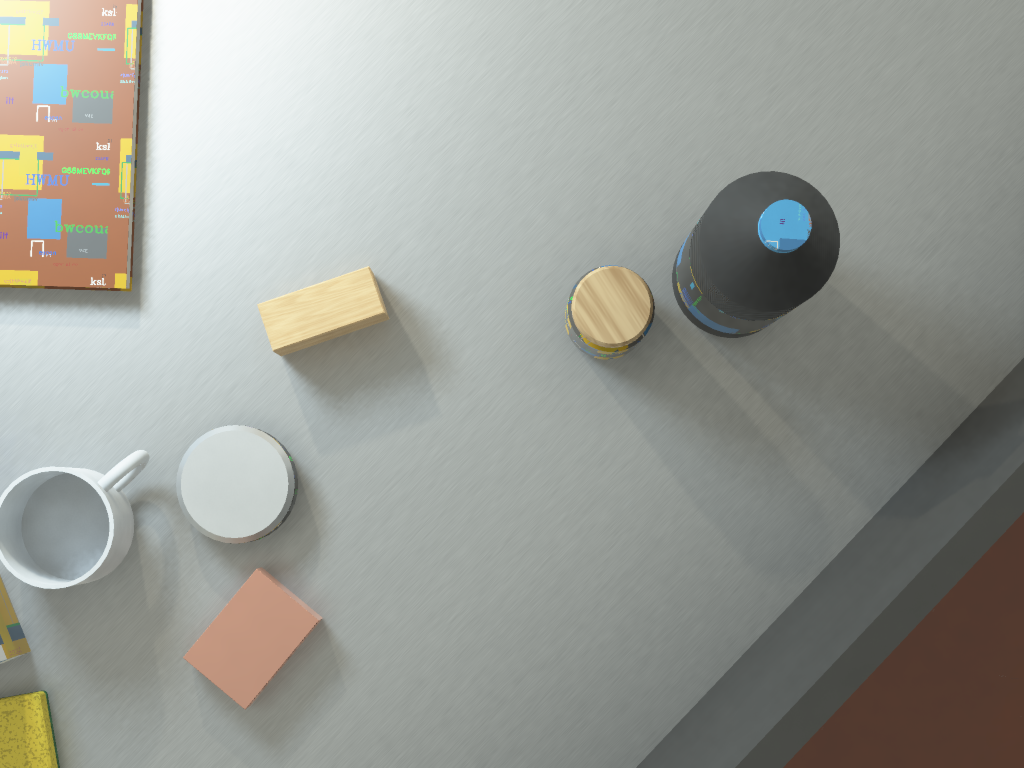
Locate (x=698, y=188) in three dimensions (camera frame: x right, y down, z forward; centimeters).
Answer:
(13.8, -14.4, 157.4)

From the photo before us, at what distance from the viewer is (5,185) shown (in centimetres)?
155.0

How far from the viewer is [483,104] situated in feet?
5.175

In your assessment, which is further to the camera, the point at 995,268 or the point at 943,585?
the point at 995,268

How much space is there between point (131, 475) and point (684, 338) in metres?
0.414

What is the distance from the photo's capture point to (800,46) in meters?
1.580

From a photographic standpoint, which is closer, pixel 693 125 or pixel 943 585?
pixel 943 585

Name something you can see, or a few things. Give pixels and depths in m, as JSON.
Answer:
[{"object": "jar", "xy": [609, 312], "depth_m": 1.461}, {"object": "can", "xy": [237, 484], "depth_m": 1.527}]

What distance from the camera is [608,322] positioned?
4.793 ft

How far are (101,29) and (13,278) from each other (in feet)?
0.631

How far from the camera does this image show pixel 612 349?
4.850 feet

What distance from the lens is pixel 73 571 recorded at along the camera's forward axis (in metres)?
1.555

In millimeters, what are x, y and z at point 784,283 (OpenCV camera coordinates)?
(167, -62, 1311)

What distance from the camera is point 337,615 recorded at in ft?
5.110

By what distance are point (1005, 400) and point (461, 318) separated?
39.4 cm

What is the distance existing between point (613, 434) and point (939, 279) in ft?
0.872

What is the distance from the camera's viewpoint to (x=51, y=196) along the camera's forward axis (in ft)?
5.084

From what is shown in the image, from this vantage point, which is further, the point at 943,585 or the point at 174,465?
the point at 174,465
